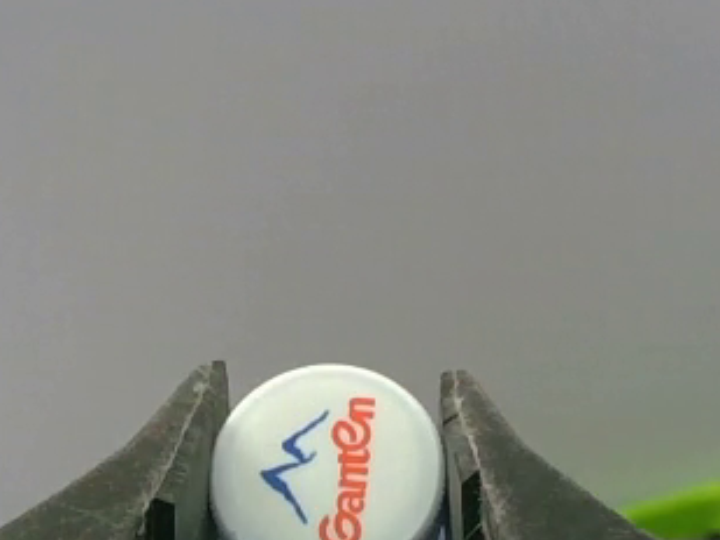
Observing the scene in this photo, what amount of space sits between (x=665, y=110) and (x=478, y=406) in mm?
530

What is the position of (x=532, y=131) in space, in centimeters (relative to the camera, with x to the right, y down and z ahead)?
(11.9, -9.5, 62.6)

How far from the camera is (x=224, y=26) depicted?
0.618 metres

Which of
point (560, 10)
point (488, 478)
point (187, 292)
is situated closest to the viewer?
point (488, 478)

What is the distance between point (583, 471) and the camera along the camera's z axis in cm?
66.9

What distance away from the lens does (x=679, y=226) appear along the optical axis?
2.028ft

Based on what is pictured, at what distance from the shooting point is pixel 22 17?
612mm

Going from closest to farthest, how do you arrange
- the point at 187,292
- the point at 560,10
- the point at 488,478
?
1. the point at 488,478
2. the point at 560,10
3. the point at 187,292

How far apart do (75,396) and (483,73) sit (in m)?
0.399

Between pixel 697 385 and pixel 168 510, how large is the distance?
60.5cm

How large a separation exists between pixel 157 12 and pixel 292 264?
200 millimetres

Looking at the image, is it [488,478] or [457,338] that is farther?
[457,338]

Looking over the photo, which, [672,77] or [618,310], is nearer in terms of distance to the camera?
[672,77]

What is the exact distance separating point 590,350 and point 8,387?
446 millimetres

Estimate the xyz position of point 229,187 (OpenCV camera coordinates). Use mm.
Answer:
(-94, -60, 664)

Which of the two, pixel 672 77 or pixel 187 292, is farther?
pixel 187 292

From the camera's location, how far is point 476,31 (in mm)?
610

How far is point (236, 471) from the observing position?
120 mm

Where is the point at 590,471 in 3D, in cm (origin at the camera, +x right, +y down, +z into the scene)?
(17.0, 14.8, 66.8)

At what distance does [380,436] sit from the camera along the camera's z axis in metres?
0.126

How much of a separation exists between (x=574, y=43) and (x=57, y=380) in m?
0.461

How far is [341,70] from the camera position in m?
0.629

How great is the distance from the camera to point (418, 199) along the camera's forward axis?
0.652 meters
